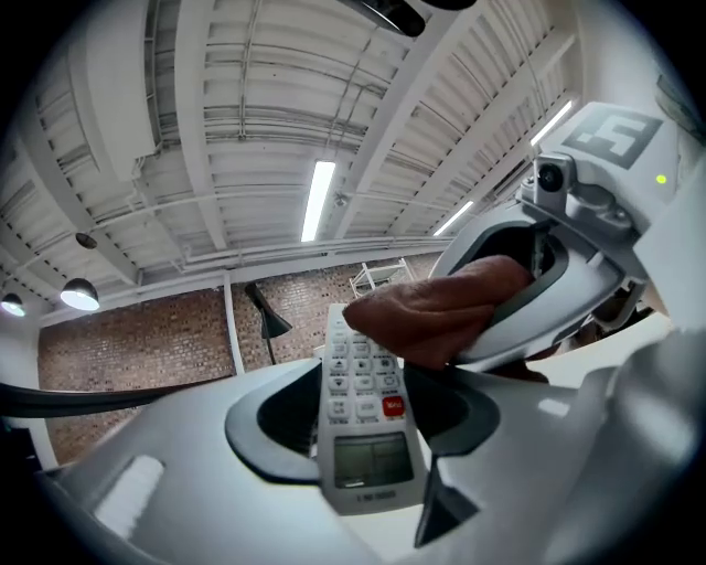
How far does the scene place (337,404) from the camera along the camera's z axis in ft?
0.23

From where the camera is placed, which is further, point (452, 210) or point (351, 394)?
point (452, 210)

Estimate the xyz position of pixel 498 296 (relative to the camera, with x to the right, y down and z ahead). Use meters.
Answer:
(0.063, 0.008, 0.062)

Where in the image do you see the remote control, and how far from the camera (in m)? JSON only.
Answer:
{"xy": [359, 419], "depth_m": 0.064}

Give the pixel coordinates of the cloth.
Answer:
[441,309]

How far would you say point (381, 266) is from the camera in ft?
12.36

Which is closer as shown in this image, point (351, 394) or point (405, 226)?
point (351, 394)

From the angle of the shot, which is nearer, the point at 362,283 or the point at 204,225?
the point at 204,225

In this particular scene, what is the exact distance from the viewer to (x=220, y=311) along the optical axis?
2099 mm

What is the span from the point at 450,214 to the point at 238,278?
498.0 centimetres

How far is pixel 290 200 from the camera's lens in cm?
214.0

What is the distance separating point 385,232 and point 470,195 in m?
2.31

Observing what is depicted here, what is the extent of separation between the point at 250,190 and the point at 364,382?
242.0cm

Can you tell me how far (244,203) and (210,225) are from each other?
52.8 cm

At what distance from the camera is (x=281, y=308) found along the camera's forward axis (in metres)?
2.50

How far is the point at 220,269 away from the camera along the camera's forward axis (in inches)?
87.30

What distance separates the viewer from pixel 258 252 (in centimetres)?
238.2

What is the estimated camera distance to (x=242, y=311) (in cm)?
223.2

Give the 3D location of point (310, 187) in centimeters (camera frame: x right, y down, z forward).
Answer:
(-45.7, -89.9, 147.8)
